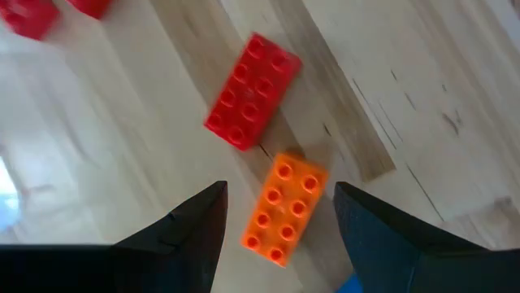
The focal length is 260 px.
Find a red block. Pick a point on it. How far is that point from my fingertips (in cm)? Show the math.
Where the fingertips would meet: pixel (286, 195), depth: about 11.0 cm
Red block: pixel (268, 66), depth: about 15.0 cm
Ahead = object depth - fingertip depth = 15.0 - 11.0 = 4.0 cm
Right of the fingertips: about -0.6 cm
Down from the fingertips: about -6.6 cm
Straight-line distance = sqrt(ahead^2 + right^2 + down^2) = sqrt(4.0^2 + (-0.6)^2 + (-6.6)^2) = 7.7 cm
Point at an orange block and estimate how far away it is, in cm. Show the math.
Pixel: (296, 179)
Edge pixels: (264, 255), (304, 161)
Span in pixels = sqrt((304 - 264)^2 + (255 - 161)^2) = 102 px
True span: about 6.3 cm
Distance from the camera = focal length * true span / span in pixels = 260 * 6.3 / 102 = 16.1 cm
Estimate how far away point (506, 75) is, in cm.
14.4
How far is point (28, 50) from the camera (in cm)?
21.9
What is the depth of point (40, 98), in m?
0.22
